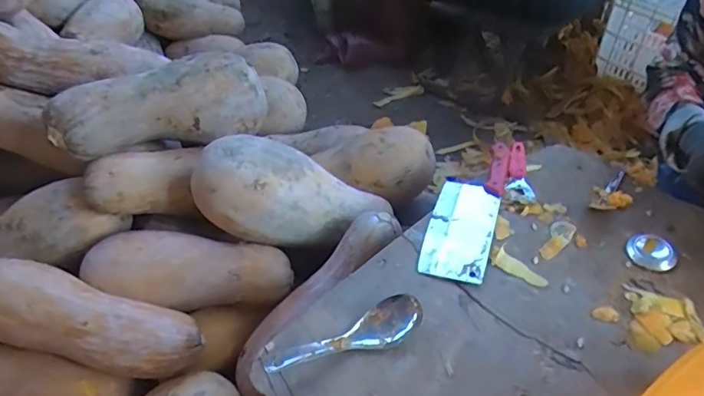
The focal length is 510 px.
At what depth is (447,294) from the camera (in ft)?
2.219

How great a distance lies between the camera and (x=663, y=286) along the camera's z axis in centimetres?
68.2

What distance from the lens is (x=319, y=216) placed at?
82.8 centimetres

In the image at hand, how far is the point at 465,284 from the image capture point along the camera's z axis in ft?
2.246

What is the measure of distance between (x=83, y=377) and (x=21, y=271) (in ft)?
0.672

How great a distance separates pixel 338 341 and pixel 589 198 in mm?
470

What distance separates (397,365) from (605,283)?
31.0 centimetres

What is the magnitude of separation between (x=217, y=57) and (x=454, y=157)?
66.8cm

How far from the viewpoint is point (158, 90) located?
101.0cm

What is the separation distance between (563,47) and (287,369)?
159.3cm

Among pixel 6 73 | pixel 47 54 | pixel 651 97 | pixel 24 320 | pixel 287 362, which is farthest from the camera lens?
pixel 47 54

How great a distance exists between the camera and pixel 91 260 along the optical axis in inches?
34.37

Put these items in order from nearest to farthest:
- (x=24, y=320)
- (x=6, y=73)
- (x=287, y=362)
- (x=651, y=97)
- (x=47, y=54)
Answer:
(x=287, y=362) → (x=24, y=320) → (x=651, y=97) → (x=6, y=73) → (x=47, y=54)

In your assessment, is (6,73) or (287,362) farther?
(6,73)

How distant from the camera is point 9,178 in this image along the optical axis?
47.71 inches

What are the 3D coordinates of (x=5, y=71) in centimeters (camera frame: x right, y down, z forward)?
(-78.8, -28.7, 116.3)

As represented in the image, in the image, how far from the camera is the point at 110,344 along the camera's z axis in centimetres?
73.4

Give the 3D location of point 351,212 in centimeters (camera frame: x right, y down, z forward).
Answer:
(-0.1, 2.5, 86.2)

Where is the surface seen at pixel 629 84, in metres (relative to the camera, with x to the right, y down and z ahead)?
(0.805, -0.331, 1.484)

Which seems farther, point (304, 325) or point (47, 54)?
point (47, 54)

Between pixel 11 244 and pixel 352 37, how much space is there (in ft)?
4.438

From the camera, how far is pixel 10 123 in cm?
104.9
